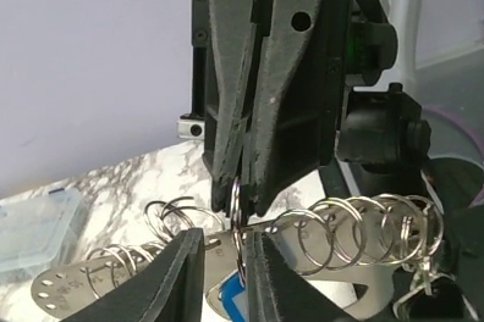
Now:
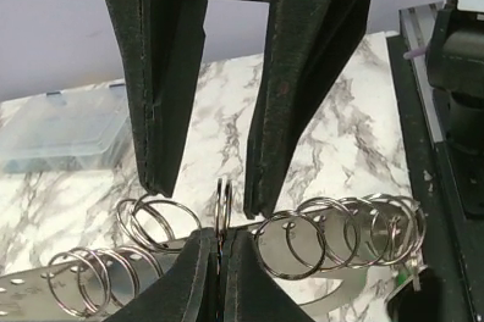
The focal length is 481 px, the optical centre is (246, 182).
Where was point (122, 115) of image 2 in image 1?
[66, 219]
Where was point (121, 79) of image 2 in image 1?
[59, 182]
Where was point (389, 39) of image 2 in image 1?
hidden
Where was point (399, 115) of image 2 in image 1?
[321, 183]
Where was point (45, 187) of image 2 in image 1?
out of view
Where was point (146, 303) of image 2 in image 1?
on the gripper
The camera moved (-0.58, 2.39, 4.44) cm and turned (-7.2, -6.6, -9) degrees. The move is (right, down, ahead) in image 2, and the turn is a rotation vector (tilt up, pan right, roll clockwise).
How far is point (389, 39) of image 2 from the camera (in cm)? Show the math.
Match in image 1: hidden, so can't triangulate
Depth by eye ≈ 67.5 cm
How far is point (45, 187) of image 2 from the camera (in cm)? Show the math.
Match in image 1: out of view, so can't triangulate
Depth by eye ≈ 63.8 cm
